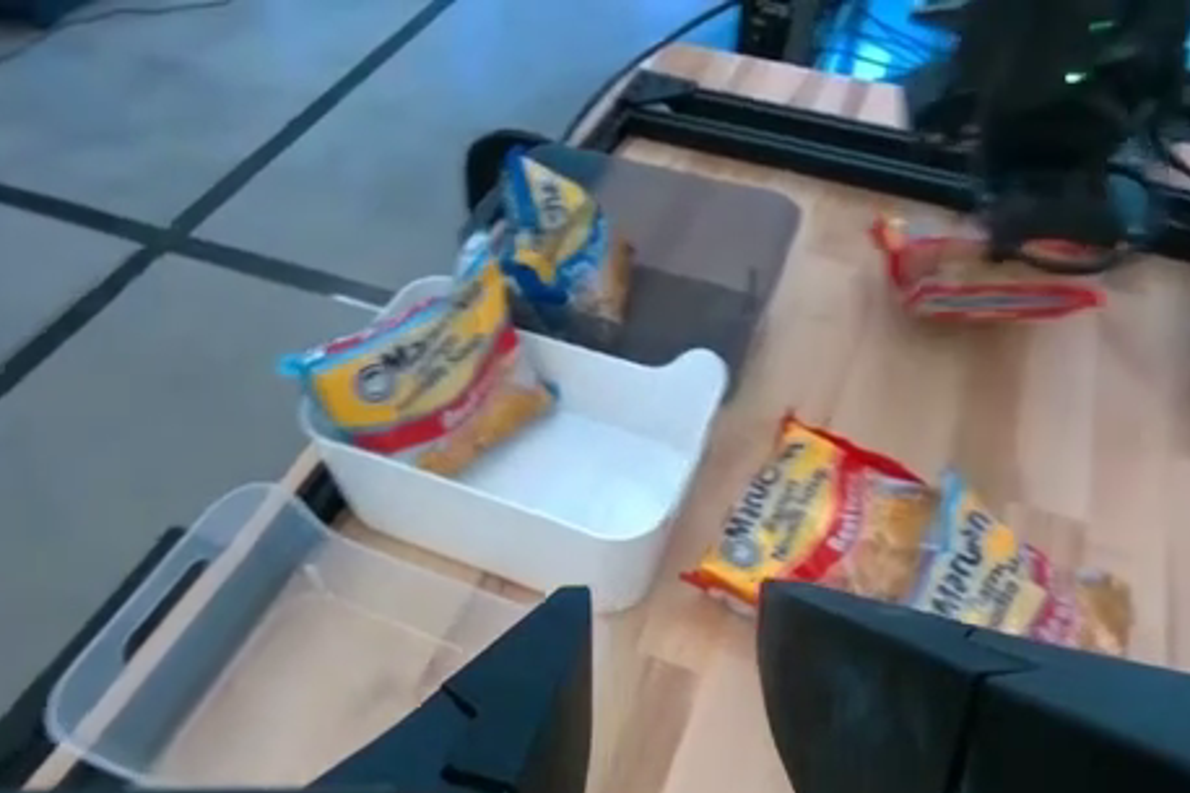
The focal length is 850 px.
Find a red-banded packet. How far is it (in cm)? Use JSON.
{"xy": [954, 287], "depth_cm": 58.9}
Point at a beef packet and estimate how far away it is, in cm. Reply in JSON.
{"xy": [427, 388], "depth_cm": 44.9}
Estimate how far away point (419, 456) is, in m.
0.456
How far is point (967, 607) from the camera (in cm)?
39.6
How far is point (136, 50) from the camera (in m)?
2.543
